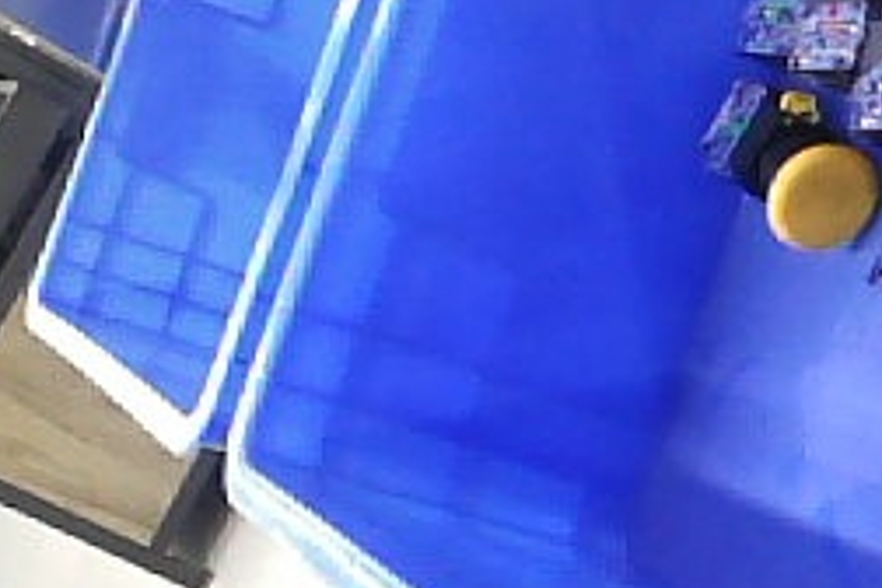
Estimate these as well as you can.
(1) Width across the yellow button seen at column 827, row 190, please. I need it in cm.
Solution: 3.5 centimetres
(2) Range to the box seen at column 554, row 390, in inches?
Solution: It's 24.1 inches away.
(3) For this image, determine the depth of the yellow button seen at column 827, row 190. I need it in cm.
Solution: It's about 55.1 centimetres away.
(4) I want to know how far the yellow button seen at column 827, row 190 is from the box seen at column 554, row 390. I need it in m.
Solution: Roughly 0.123 metres in a straight line.
